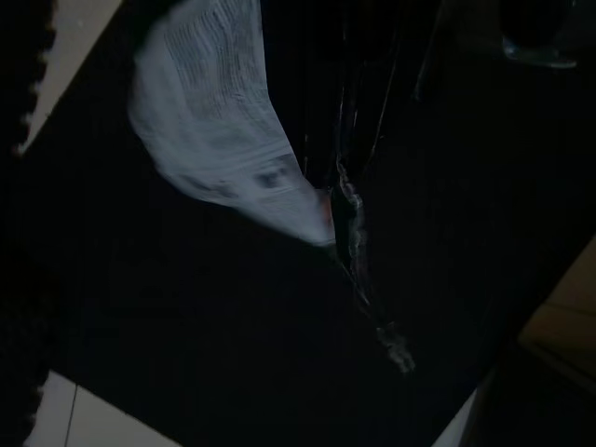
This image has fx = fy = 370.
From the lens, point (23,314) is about 637 mm away.
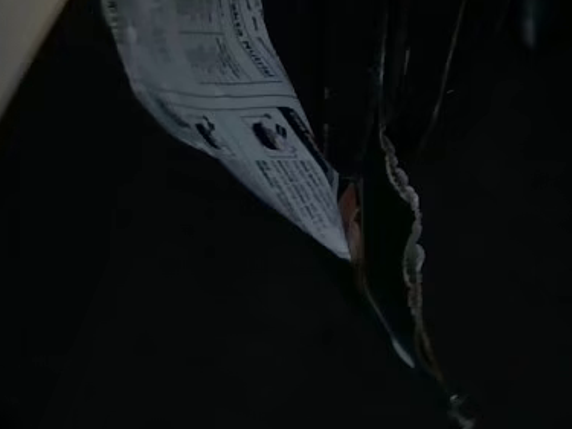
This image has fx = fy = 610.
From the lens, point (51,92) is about 568 mm away.
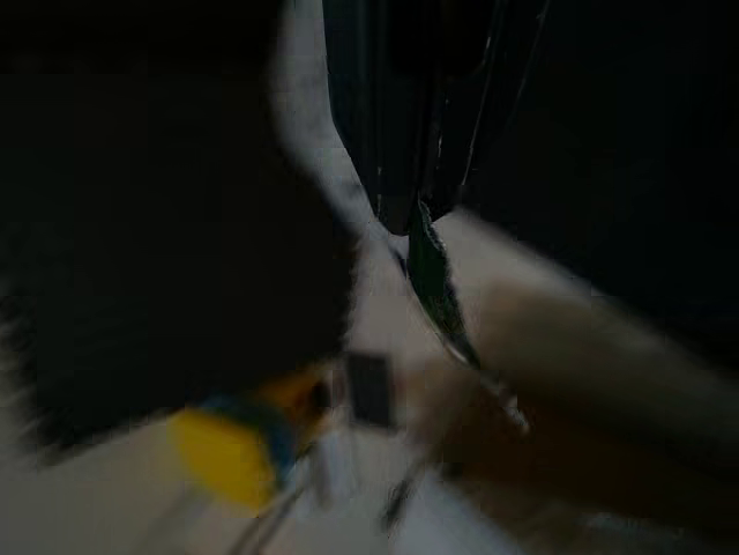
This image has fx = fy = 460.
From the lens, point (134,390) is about 819 mm away.
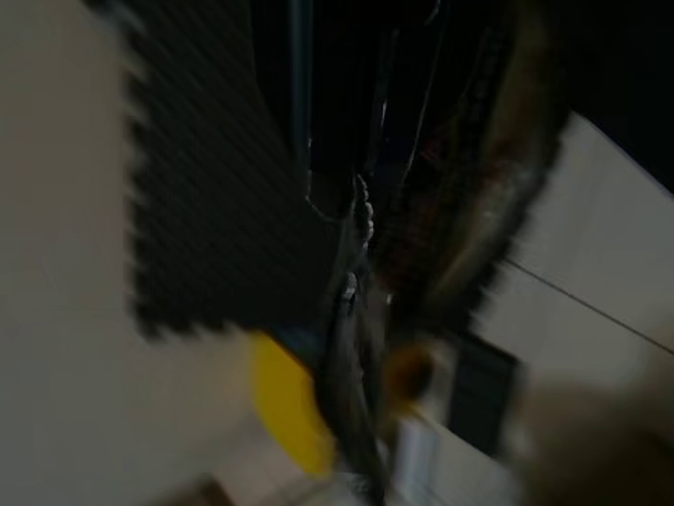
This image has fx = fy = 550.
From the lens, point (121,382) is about 895 mm away.
